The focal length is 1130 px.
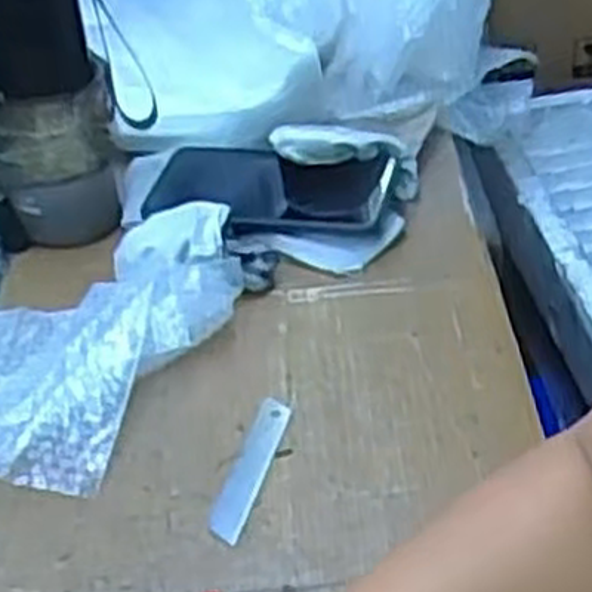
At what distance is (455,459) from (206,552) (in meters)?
0.133

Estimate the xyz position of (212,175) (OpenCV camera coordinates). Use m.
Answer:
(-0.058, -0.086, 0.831)

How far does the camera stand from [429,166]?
2.691 feet

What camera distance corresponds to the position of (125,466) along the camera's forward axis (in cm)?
59.1

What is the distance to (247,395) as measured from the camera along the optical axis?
625mm

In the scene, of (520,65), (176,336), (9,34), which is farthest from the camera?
(520,65)

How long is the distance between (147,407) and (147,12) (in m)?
0.271

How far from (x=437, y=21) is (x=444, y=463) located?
0.416 metres

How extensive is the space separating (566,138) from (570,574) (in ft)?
2.369

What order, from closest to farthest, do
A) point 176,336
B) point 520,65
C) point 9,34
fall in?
point 176,336 < point 9,34 < point 520,65

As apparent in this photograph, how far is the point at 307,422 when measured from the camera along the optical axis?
0.605 m

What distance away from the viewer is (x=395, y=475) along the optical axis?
1.852 ft

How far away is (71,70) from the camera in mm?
728

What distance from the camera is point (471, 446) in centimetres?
57.5

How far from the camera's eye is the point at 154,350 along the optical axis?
0.635 metres

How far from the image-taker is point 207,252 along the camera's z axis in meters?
0.685

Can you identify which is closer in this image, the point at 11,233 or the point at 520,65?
the point at 11,233

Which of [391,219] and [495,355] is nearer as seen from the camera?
[495,355]

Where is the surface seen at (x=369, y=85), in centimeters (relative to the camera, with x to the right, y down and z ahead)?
(5.9, -16.4, 89.1)

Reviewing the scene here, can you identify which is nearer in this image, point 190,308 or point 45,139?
point 190,308

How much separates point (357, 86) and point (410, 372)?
0.338 m

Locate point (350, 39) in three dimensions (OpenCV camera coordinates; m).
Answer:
(0.044, -0.199, 0.892)

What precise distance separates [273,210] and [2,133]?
0.686 ft
